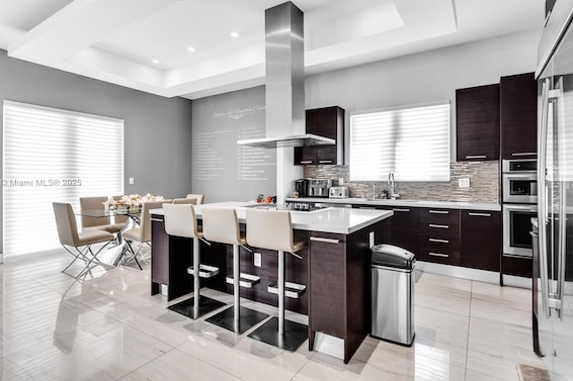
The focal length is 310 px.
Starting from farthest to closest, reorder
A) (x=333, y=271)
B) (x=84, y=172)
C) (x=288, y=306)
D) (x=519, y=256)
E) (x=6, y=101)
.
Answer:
1. (x=84, y=172)
2. (x=6, y=101)
3. (x=519, y=256)
4. (x=288, y=306)
5. (x=333, y=271)

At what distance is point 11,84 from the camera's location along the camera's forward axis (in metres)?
4.44

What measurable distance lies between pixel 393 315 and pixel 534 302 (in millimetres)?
924

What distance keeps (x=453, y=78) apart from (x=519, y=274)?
268 centimetres

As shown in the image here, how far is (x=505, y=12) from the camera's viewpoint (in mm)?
3533

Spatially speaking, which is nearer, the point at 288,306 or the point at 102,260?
the point at 288,306

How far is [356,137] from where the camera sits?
5.19 meters

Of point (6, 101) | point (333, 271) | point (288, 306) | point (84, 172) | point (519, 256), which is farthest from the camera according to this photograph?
point (84, 172)

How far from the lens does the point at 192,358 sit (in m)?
2.21

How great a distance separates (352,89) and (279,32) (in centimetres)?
208

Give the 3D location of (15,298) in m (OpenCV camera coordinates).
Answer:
(-2.86, 1.14, 3.21)

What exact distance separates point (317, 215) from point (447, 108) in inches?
116

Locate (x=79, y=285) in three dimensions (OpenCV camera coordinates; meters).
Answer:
(-2.46, 1.13, 3.64)

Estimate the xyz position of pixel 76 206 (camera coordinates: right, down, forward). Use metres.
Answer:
(-3.65, 0.28, 5.29)

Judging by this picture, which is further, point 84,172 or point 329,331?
point 84,172

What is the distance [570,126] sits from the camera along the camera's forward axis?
1.27 meters

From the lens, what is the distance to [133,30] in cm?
419

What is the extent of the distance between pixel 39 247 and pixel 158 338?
12.4ft

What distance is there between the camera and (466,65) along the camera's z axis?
4.37 metres

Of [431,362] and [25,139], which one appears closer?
[431,362]

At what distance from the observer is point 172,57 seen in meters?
5.17

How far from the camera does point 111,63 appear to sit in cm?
501

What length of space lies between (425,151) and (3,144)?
20.3 ft
